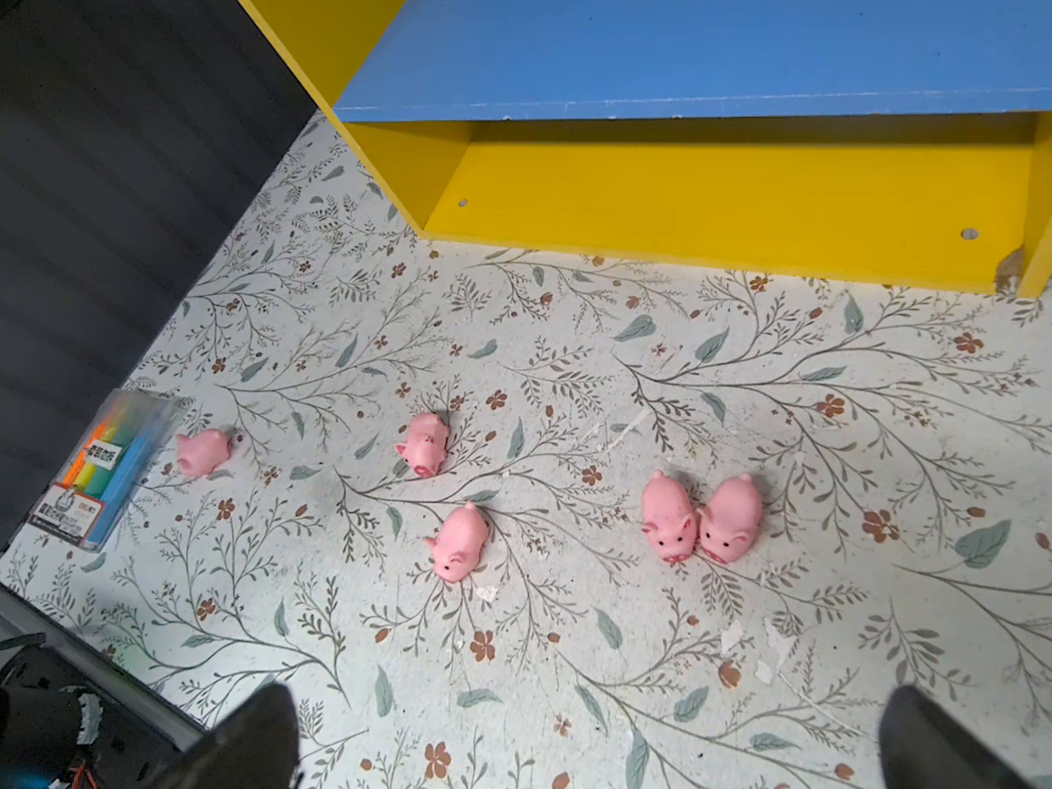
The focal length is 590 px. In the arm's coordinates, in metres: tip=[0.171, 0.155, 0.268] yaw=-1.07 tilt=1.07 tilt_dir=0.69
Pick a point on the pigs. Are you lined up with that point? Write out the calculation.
Pigs: at (668, 518)
Where the gripper would land if lowered vertically: (743, 762)
Error right in the picture ≈ -0.023 m
Error up in the picture ≈ 0.115 m
Picture right, in the arm's axes = (cos(yaw), sin(yaw)) = (cos(-1.07), sin(-1.07)) = (0.480, -0.877)
Picture up, in the arm's axes = (-sin(yaw), cos(yaw)) = (0.877, 0.480)
Move = error right * picture right + error up * picture up = -0.023 * (0.480, -0.877) + 0.115 * (0.877, 0.480) = (0.090, 0.075) m
Goal = tip + move = (0.171, 0.155) + (0.090, 0.075) = (0.261, 0.230) m
Length of the move = sqrt(0.090^2 + 0.075^2) = 0.117 m
Lined up (within 0.02 m)? 0.117 >= 0.02, so no
